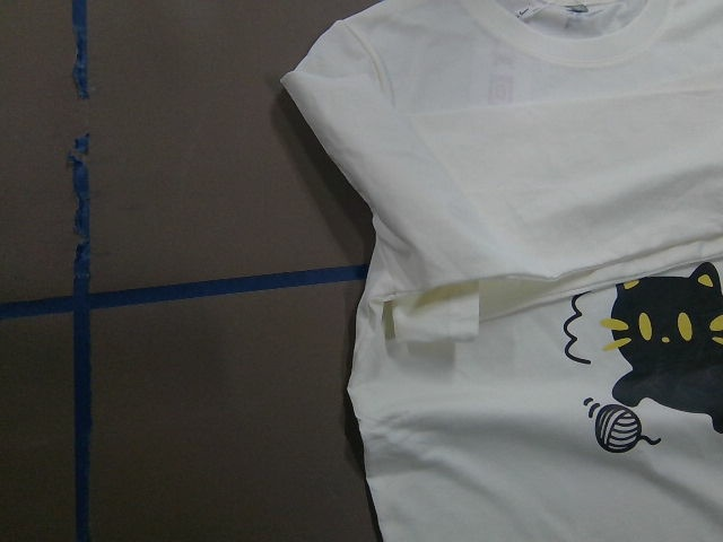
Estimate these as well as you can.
Distance of the surface at x=142, y=71 from the lens in inches? Just the number. -> 14.6
Tell me the distance from the viewpoint to the surface at x=538, y=72. I need it in inches. Just the number. -> 16.4
depth from camera for the surface at x=155, y=381
I need it in inches. Just the number. -> 12.5
Depth reading at the surface at x=304, y=377 in inches? Just the number. -> 13.0
What's the camera depth reading for the surface at x=275, y=443 in inches? Just the number. -> 12.5
